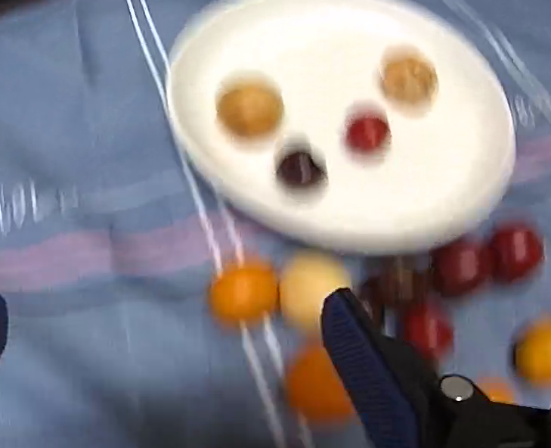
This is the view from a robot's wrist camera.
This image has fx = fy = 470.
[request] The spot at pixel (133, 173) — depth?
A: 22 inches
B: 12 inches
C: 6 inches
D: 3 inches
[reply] B
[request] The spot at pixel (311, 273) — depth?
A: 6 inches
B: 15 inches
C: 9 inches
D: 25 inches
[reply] C
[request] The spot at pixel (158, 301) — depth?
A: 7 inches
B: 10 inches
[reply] B
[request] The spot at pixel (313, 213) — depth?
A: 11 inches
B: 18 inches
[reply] A
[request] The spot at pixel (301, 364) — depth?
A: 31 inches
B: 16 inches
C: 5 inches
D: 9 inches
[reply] D
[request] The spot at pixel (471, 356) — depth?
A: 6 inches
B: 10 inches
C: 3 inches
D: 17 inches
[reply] B
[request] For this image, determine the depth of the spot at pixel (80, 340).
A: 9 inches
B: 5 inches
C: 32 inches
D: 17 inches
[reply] A
